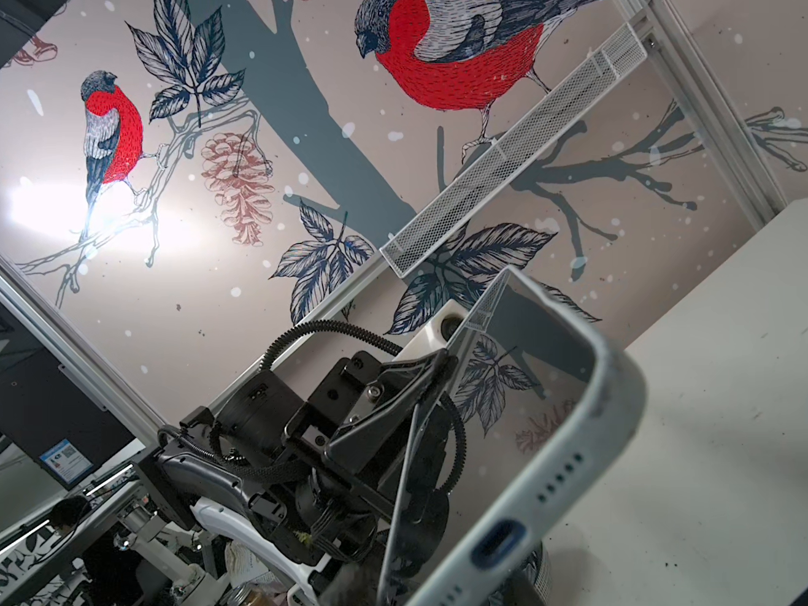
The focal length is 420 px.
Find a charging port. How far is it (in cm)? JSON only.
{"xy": [496, 545], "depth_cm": 7.2}
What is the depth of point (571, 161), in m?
0.694
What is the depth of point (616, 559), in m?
0.382
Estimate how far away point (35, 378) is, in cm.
75.5
